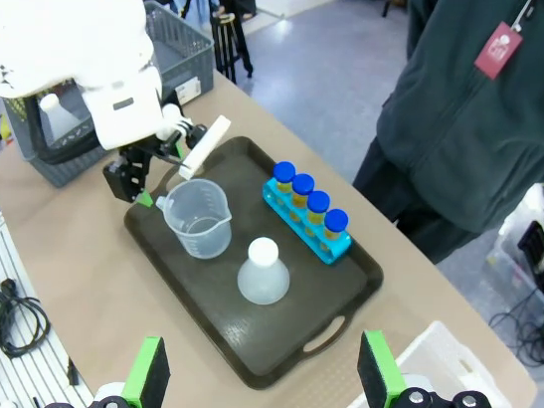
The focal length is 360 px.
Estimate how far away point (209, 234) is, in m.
0.520
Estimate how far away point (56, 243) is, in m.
0.635
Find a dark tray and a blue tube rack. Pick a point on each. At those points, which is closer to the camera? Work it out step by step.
Dark tray: at (261, 339), depth ≈ 55.6 cm
Blue tube rack: at (278, 200), depth ≈ 61.6 cm
Comparison: 55.6 < 61.6
Closer: dark tray
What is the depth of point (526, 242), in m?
1.277
